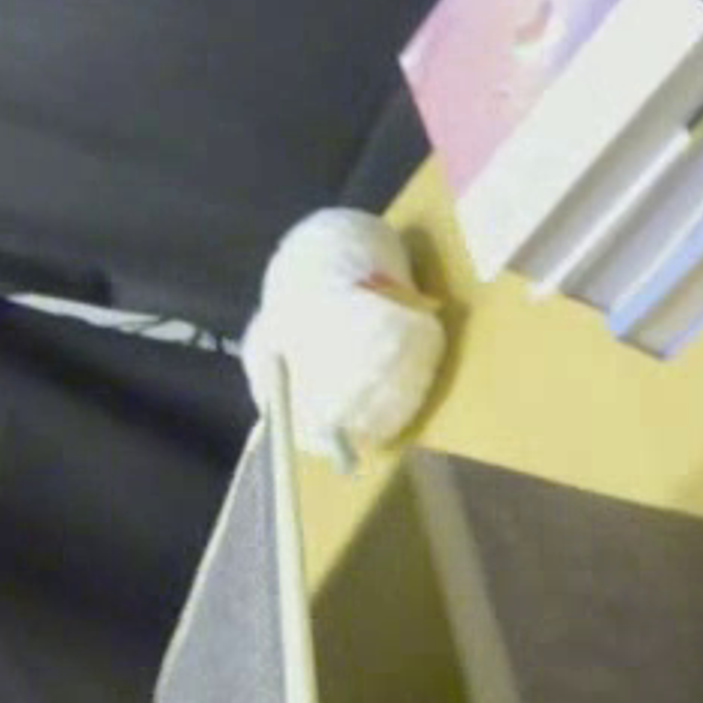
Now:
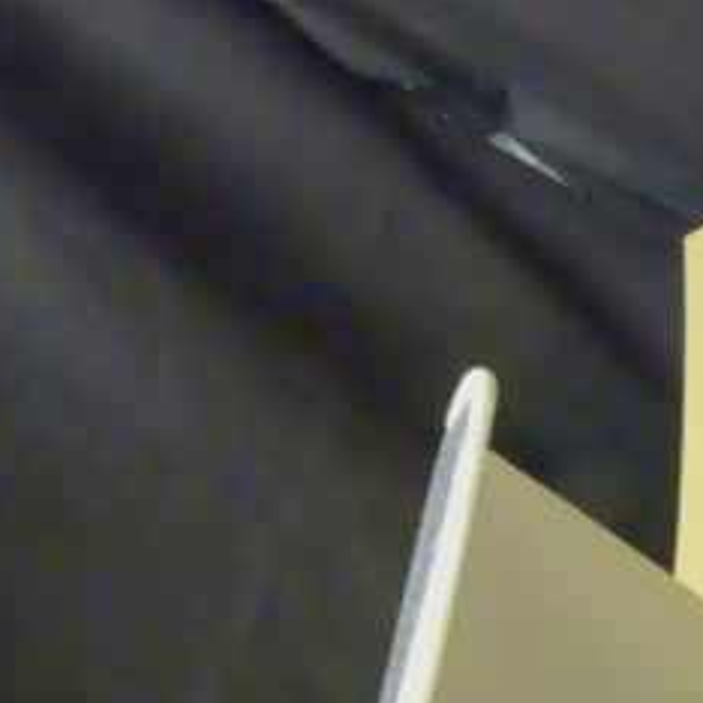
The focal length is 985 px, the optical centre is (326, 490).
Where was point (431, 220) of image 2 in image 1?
[37, 410]
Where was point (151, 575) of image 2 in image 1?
out of view
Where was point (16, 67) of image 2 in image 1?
out of view
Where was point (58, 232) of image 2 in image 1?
out of view
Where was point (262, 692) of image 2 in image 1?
out of view
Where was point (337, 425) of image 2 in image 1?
out of view
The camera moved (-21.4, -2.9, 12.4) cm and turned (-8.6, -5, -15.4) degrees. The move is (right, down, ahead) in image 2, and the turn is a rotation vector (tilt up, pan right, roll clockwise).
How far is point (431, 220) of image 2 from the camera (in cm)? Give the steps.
In image 1: (37, 410)
Lens distortion: too large to triangulate
Depth ≈ 71.1 cm
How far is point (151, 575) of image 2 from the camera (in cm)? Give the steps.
In image 1: out of view, so can't triangulate
Depth ≈ 55.3 cm
